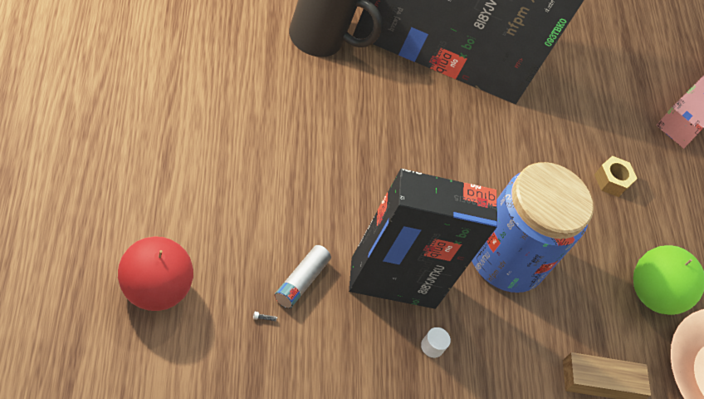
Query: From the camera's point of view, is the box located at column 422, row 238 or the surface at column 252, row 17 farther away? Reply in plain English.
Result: The surface at column 252, row 17 sits farther back.
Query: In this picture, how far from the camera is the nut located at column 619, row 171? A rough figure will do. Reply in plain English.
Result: About 119 centimeters from the camera.
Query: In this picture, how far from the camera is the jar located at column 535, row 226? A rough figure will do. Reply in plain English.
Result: 97 centimeters, roughly.
